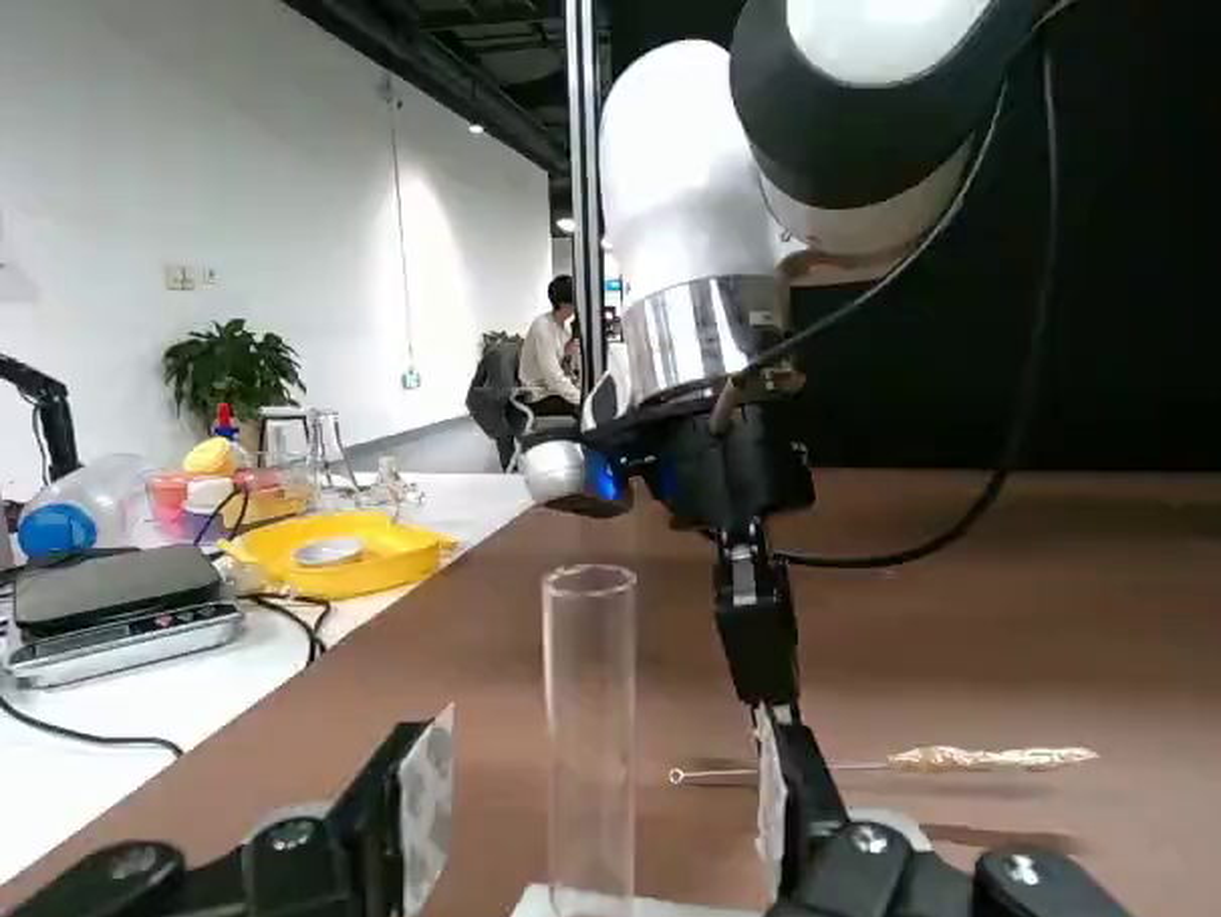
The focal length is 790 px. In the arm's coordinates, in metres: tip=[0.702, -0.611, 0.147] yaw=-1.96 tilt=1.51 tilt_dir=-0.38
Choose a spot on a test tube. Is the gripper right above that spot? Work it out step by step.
Test tube: pixel (589, 599)
Going straight down, the gripper lands: below the image
Offset right in the image ≈ -0.003 m
Offset up in the image ≈ 0.014 m
Image right, in the arm's axes = (cos(yaw), sin(yaw)) = (cos(-1.96), sin(-1.96)) = (-0.379, -0.925)
Image up, in the arm's axes = (-sin(yaw), cos(yaw)) = (0.925, -0.379)
Move = offset right × image right + offset up × image up = -0.003 × (-0.379, -0.925) + 0.014 × (0.925, -0.379) = (0.014, -0.003) m
Target = tip + move = (0.702, -0.611) + (0.014, -0.003) = (0.716, -0.614) m
Length of the move = √(0.014² + (-0.003)²) = 0.014 m
Lined up (within 0.02 m)? 0.014 < 0.02, so yes
